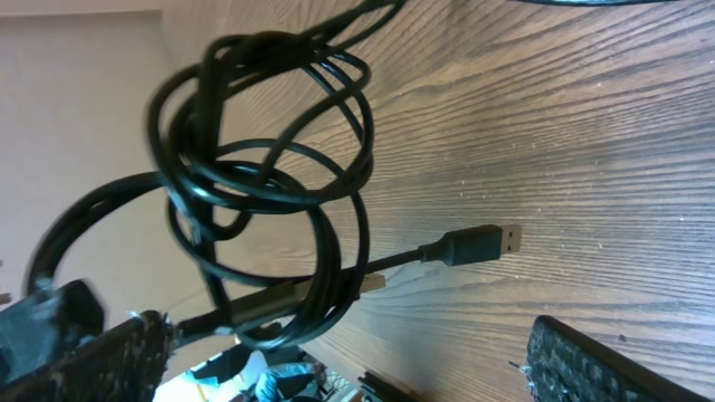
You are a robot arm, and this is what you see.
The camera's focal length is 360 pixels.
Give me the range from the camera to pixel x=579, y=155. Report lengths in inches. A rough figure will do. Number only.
8
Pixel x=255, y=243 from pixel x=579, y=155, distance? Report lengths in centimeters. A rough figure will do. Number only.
72
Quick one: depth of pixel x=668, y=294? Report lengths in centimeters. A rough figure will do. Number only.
19
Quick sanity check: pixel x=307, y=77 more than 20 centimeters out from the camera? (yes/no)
yes
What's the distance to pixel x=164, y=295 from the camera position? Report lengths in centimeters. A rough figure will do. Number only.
79
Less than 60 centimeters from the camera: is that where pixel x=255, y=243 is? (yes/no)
no
